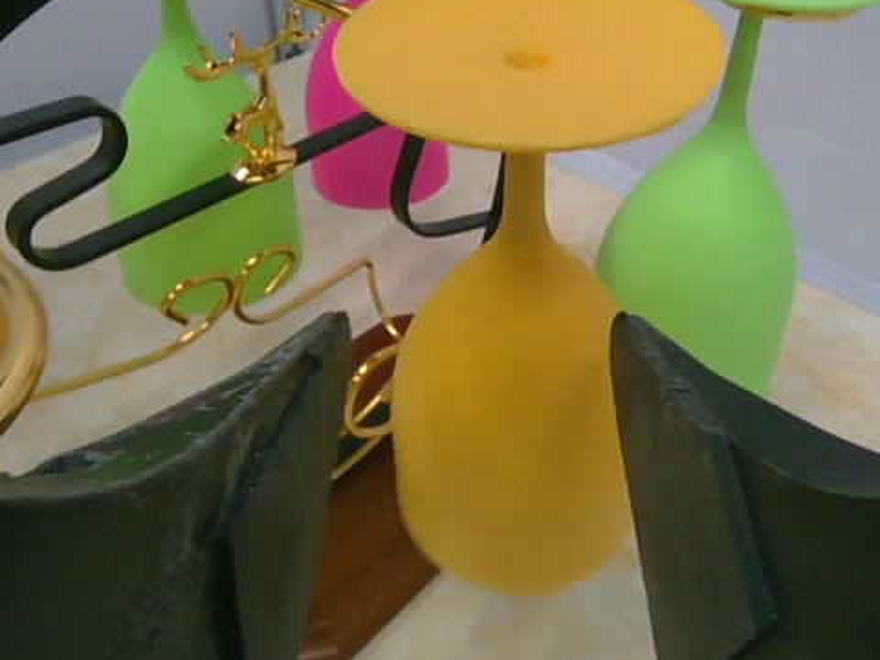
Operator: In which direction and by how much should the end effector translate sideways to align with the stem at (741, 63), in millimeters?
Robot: right by 85 millimetres
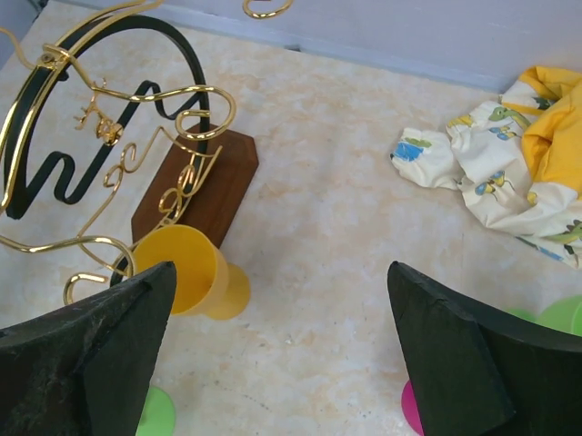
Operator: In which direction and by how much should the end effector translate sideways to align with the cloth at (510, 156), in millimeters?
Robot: right by 268 millimetres
